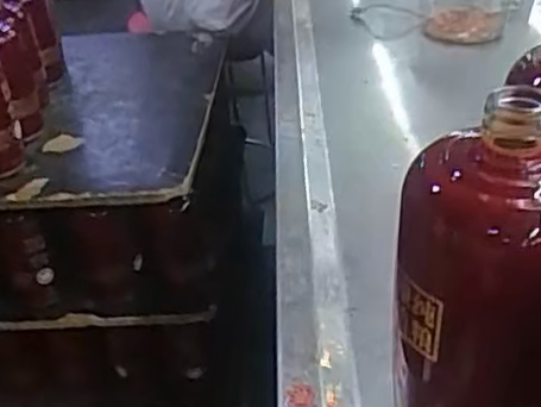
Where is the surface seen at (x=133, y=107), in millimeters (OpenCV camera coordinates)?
(-215, -150, 1198)

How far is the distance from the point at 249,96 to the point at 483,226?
1.804 meters

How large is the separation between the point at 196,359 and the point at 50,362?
0.826 feet

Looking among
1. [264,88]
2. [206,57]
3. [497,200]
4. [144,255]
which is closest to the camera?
[497,200]

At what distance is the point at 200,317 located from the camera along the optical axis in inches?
43.71

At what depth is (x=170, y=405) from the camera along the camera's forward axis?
3.929 ft

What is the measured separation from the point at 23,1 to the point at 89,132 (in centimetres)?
23.7

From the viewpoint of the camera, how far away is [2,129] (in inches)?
38.99

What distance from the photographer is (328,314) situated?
1.545ft

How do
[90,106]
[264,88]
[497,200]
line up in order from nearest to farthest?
[497,200]
[90,106]
[264,88]

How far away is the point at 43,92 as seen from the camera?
1.200 m

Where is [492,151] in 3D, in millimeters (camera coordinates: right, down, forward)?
(84, -20, 288)

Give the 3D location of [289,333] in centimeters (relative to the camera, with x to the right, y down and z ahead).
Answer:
(1.2, 7.9, 45.7)

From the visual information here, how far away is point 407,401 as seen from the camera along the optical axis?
406mm

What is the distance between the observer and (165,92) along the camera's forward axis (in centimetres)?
124.0

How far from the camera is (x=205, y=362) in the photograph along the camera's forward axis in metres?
1.164

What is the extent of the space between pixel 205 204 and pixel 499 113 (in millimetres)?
868

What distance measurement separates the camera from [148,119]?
46.12 inches

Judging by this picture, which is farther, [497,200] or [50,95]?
[50,95]

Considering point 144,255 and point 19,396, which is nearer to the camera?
point 144,255

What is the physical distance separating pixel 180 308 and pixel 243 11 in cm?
67.7

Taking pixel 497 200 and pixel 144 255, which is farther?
pixel 144 255

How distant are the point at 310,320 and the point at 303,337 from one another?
1.7 centimetres
